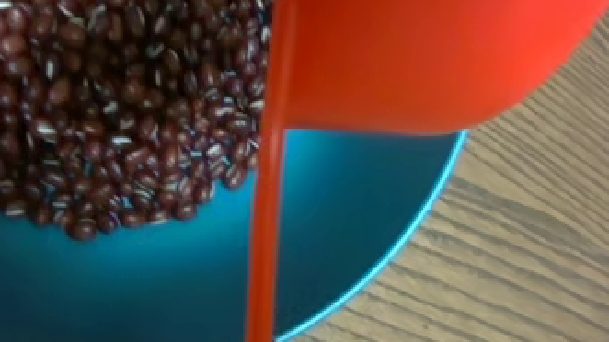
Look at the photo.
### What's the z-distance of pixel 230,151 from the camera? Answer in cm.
~18.5 cm

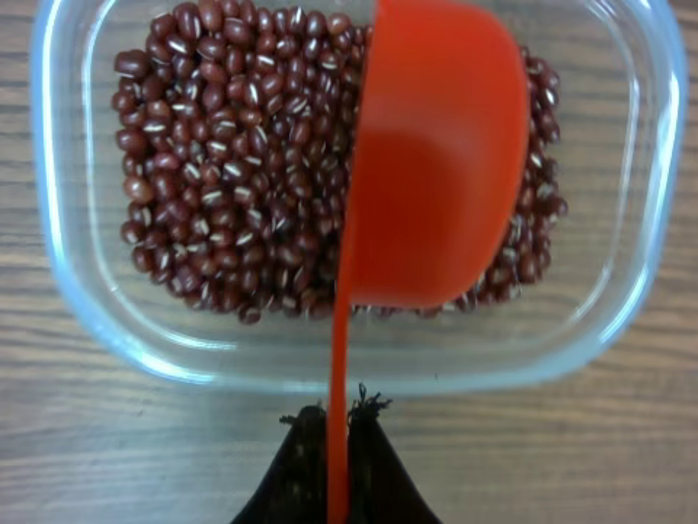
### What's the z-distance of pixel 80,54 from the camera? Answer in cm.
~16.5 cm

